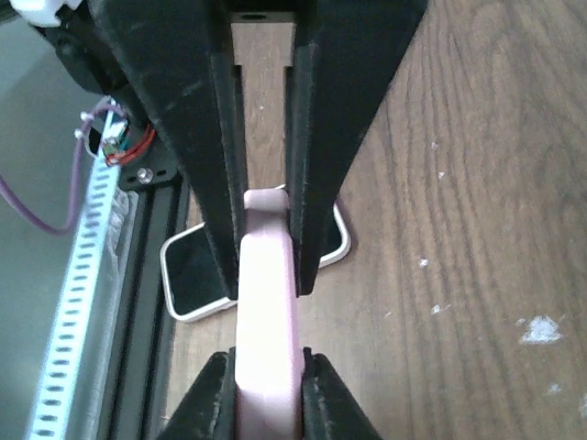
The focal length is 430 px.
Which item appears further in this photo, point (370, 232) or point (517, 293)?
point (370, 232)

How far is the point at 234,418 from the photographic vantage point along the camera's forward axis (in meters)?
0.077

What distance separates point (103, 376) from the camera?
340mm

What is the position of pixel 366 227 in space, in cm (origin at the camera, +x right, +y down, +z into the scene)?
(5.4, 0.5, 32.1)

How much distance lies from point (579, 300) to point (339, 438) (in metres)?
0.253

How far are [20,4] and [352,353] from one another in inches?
13.42

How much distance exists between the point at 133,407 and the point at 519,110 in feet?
1.193

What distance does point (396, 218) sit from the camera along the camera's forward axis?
316 millimetres

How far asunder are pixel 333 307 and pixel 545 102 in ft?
0.692

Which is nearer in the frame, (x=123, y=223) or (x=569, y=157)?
(x=569, y=157)

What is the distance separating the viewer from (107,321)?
36.3 centimetres

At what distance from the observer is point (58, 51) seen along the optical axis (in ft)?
1.089

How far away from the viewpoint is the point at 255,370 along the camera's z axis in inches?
3.17

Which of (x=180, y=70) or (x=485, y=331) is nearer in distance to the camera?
(x=180, y=70)

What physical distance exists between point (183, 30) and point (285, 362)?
0.204ft

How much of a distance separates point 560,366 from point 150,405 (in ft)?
0.906

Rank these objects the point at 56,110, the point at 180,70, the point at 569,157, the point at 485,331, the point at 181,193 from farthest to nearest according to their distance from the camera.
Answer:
1. the point at 56,110
2. the point at 181,193
3. the point at 569,157
4. the point at 485,331
5. the point at 180,70

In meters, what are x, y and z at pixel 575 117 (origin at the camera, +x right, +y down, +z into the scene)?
(0.194, -0.071, 0.303)

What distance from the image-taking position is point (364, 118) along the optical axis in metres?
0.083

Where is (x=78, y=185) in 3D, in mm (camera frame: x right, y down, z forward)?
(-233, -38, 452)

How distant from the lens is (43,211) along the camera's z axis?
1.490 feet

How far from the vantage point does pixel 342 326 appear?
29.6 cm

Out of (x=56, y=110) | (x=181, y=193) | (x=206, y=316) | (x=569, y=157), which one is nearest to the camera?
(x=569, y=157)
